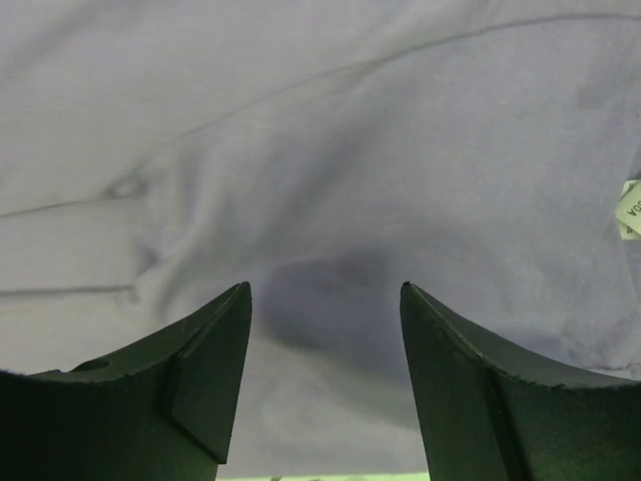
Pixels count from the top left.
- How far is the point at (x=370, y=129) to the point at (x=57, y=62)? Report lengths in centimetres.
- approximately 13.1 centimetres
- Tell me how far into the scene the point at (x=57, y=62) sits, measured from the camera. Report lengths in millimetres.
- approximately 159 millimetres
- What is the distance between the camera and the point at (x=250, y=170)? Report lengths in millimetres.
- approximately 168 millimetres
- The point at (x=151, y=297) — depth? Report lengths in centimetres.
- approximately 18.8 centimetres
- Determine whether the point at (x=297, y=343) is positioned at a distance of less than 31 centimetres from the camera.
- yes
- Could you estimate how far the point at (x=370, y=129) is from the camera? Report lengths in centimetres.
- approximately 16.1 centimetres
